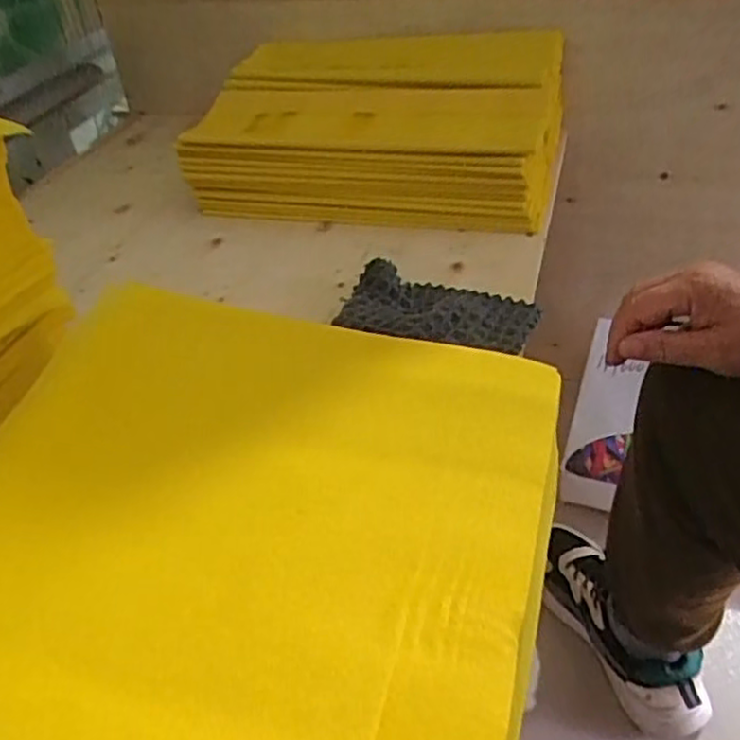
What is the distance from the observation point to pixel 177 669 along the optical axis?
29.3cm

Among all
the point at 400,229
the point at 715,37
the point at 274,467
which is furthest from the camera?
the point at 715,37

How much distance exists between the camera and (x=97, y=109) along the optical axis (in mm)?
1163

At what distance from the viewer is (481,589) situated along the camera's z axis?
12.28 inches

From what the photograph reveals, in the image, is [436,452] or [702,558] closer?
[436,452]

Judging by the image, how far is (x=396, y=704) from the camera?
27.5 centimetres

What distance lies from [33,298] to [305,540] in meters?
0.318

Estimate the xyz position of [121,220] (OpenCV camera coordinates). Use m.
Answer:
(-0.288, -0.173, 0.800)

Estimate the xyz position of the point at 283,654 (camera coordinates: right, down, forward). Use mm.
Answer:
(-37, 120, 293)

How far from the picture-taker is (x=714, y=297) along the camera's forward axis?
1.361 feet

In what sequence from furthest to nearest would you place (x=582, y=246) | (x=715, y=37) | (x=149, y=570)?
(x=582, y=246), (x=715, y=37), (x=149, y=570)

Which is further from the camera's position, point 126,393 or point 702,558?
point 702,558

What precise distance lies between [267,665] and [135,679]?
0.056 m

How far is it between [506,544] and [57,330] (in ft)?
1.276

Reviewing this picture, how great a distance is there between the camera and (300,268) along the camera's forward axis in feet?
2.211

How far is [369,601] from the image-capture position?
1.020ft

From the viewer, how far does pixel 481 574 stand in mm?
318

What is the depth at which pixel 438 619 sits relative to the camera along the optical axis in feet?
0.986

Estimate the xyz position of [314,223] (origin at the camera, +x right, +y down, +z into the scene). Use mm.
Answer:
(-60, -159, 751)

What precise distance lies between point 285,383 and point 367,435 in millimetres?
66

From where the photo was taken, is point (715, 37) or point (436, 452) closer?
point (436, 452)

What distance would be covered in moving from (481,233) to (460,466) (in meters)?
0.385

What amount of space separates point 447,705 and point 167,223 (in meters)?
0.655
